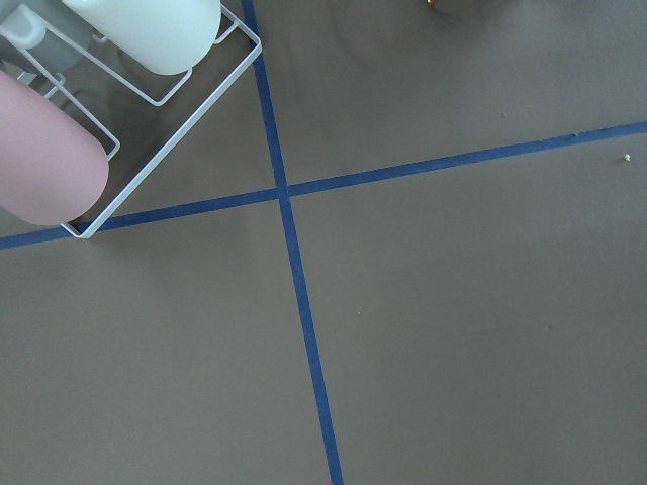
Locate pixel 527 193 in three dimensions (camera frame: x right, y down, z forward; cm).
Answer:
(17.9, -4.6, 41.5)

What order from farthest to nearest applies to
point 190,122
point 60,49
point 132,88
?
point 190,122
point 132,88
point 60,49

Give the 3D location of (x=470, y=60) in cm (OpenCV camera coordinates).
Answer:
(13.1, -16.5, 41.9)

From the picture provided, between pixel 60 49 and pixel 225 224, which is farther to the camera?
pixel 225 224

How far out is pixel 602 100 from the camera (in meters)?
0.42

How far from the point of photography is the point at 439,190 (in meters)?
0.41

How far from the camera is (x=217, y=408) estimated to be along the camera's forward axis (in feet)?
1.30

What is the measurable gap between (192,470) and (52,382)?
138 mm

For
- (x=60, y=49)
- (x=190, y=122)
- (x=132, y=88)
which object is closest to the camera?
(x=60, y=49)

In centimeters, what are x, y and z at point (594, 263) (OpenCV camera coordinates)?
(23.9, 1.6, 41.4)

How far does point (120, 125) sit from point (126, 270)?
0.406 ft

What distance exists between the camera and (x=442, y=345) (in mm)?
406

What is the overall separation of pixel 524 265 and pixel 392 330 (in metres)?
0.13

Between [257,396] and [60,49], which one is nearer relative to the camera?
[60,49]

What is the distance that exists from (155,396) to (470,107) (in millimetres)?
369

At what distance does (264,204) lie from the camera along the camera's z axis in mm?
405

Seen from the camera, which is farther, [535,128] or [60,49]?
[535,128]

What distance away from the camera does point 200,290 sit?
400 millimetres

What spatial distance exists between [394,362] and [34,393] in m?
0.30

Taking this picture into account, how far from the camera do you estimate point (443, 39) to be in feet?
1.37

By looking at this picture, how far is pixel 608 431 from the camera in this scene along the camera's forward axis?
408mm

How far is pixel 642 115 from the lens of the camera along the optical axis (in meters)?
0.42

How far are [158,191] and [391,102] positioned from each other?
0.22m
